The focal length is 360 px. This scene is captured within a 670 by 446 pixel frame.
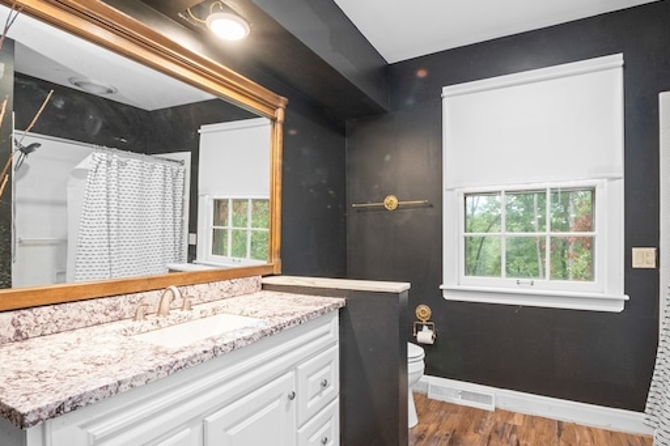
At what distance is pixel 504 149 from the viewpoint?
244cm

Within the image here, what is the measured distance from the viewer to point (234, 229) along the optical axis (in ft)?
6.56

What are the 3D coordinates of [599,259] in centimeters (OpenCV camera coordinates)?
(165, 23, 219)

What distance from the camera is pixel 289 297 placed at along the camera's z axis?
1857mm

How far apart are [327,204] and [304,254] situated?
1.56 feet

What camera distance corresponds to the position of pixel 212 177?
188cm

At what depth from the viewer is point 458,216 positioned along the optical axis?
103 inches

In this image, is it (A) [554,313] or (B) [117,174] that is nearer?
(B) [117,174]

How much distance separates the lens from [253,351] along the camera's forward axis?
1.28 meters

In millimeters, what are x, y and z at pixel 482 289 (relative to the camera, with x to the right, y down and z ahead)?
(1032, 467, 2482)

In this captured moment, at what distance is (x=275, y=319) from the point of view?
4.57ft

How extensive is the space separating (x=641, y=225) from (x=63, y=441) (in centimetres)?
277

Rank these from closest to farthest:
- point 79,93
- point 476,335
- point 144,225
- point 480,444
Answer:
point 79,93 < point 144,225 < point 480,444 < point 476,335

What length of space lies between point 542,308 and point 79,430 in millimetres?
2457

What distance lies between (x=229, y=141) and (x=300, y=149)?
614 millimetres

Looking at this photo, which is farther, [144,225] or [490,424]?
[490,424]

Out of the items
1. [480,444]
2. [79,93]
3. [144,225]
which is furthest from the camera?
[480,444]

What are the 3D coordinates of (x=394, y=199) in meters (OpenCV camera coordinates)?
(0.47, -0.18, 2.83)

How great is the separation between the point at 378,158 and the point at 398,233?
62 cm

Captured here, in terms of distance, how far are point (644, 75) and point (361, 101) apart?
1716mm

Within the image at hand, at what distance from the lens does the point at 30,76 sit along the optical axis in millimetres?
1212

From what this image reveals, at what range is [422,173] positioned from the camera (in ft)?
9.05
